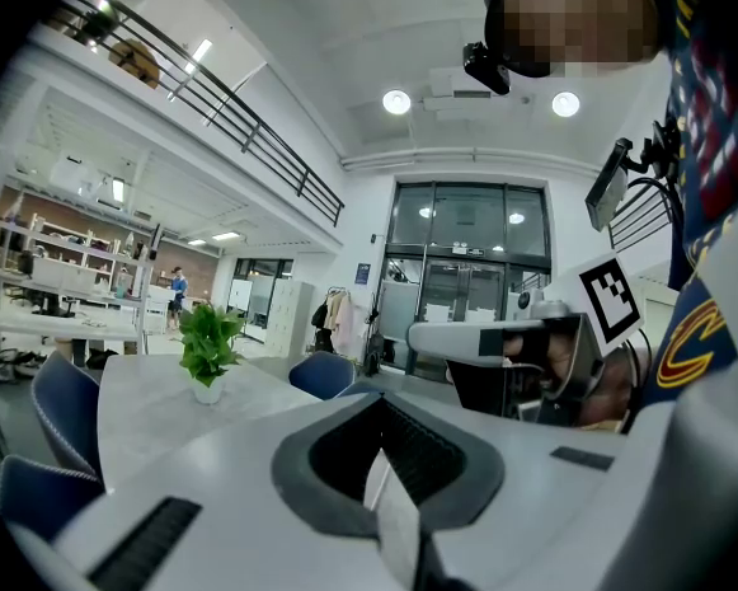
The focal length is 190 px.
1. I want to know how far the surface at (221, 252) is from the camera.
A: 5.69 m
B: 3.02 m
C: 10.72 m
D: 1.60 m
A
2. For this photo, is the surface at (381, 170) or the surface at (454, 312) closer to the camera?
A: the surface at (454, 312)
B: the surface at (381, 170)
A
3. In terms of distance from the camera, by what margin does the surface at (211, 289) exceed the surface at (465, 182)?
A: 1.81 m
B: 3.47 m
A
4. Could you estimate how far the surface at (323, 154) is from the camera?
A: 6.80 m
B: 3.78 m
B
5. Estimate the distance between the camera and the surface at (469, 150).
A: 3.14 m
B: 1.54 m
A
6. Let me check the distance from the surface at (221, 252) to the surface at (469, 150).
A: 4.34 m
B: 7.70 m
B
